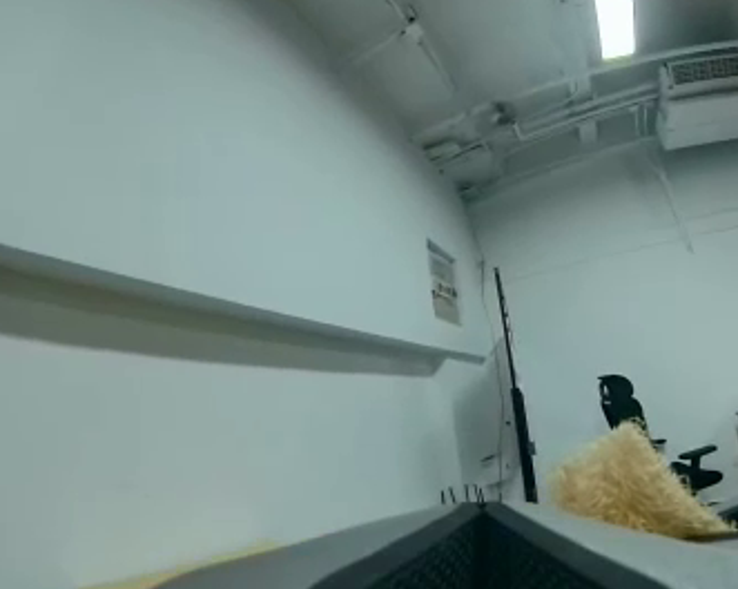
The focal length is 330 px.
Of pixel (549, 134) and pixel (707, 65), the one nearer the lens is pixel (707, 65).
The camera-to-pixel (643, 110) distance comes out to 2.0 m.
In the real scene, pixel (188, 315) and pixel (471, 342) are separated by 1.8 m, point to point.
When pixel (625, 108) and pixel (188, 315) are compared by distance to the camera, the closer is pixel (188, 315).
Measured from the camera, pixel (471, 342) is 2.3 m away.
